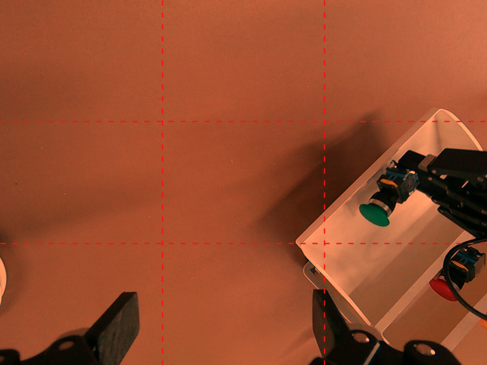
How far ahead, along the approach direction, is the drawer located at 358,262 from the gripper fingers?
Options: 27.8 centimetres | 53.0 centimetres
27.8 centimetres
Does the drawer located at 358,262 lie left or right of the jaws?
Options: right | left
right
